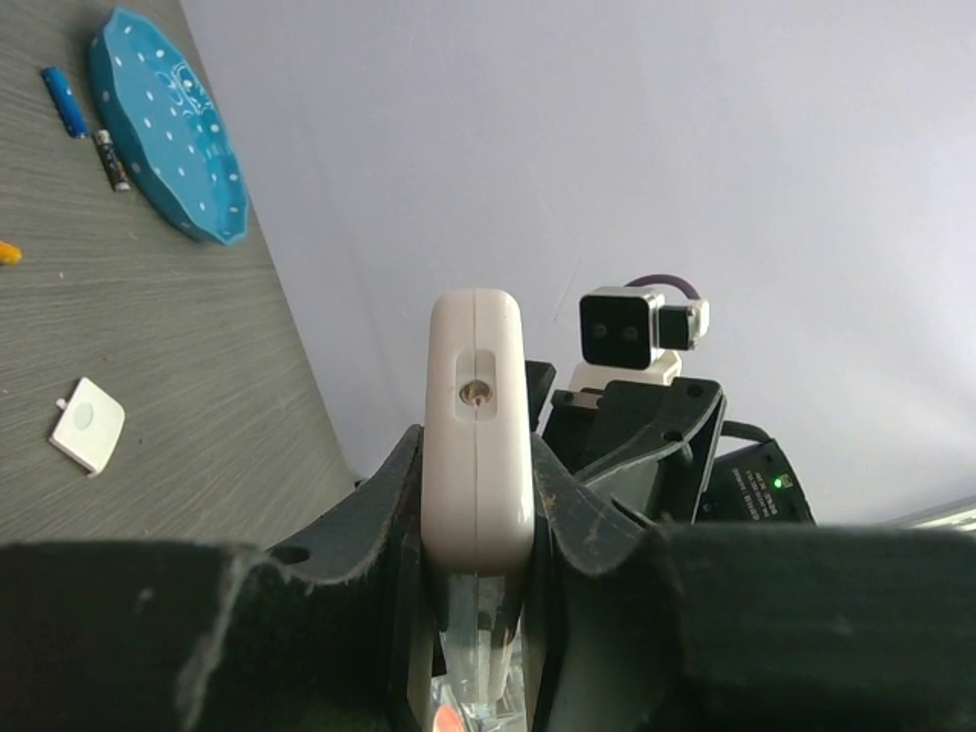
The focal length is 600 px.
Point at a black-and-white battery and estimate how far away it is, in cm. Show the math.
Pixel: (102, 141)
Endpoints: (98, 130), (123, 191)
Size in the image = √((123 - 98)² + (191 - 130)²) = 66 px
Real size ≈ 4.4 cm
Distance = focal length × real size / size in the image = 600 × 4.4 / 66 = 40.0 cm
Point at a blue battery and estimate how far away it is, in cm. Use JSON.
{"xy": [52, 75], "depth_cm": 38.1}
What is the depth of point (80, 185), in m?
0.385
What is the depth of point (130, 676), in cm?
3.0
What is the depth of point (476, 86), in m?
0.718
